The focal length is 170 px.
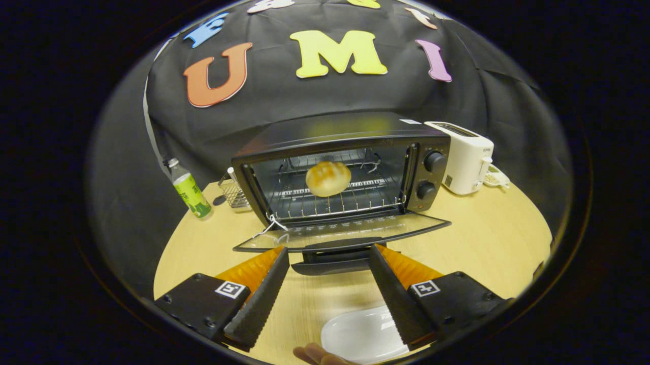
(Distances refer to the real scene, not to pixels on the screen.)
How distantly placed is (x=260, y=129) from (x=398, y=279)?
0.59m

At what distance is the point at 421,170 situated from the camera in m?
0.23

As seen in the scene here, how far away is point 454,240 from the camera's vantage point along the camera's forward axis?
9.28 inches

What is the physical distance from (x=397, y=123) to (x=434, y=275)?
0.859 ft

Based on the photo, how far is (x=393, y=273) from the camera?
92mm

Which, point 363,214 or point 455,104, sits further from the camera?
point 455,104

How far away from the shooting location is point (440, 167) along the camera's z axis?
0.690 ft

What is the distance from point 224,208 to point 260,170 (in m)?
0.26

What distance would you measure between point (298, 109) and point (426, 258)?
58.7 centimetres

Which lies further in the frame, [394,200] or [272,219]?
[394,200]

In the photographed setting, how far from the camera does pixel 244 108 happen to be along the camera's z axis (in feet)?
1.50

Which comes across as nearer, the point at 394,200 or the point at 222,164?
the point at 394,200

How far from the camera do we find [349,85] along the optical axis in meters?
0.47

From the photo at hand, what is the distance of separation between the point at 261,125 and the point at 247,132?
0.06 m

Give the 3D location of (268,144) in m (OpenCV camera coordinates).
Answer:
(-0.085, -0.072, 0.216)

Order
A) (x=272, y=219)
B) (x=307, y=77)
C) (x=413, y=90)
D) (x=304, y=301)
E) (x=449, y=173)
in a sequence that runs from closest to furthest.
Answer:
(x=304, y=301), (x=272, y=219), (x=449, y=173), (x=307, y=77), (x=413, y=90)

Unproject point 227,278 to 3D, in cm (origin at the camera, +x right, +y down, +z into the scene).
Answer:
(-6.7, 6.7, 7.8)

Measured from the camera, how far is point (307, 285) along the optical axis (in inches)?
8.53

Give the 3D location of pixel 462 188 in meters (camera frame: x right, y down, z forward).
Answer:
(0.329, 0.000, 0.312)

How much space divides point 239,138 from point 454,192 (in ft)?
2.28

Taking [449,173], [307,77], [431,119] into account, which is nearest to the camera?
[449,173]

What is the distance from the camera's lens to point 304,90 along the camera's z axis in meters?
0.47

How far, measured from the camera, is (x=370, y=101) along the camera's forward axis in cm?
50.6
